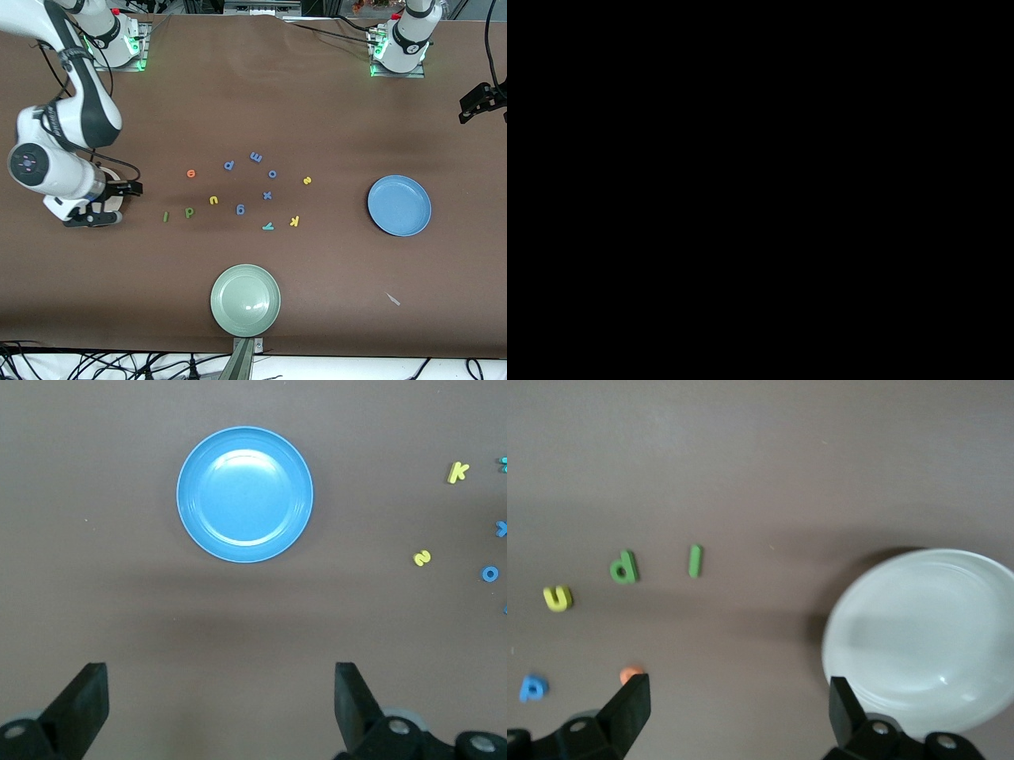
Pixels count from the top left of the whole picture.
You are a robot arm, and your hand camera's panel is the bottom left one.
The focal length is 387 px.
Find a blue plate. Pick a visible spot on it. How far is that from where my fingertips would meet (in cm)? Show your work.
Where the fingertips would meet: at (222, 671), depth ≈ 16.4 cm
Blue plate: at (245, 495), depth ≈ 57.5 cm
Forward = object depth − fingertip depth = 57.5 − 16.4 = 41.1 cm
Right of the fingertips ≈ 0.8 cm
Down from the fingertips ≈ -10.6 cm
Distance = √(forward² + right² + down²) = √(41.1² + 0.8² + (-10.6)²) = 42.5 cm
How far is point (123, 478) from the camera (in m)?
0.574
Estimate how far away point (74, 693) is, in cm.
12.4
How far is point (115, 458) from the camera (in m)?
0.570
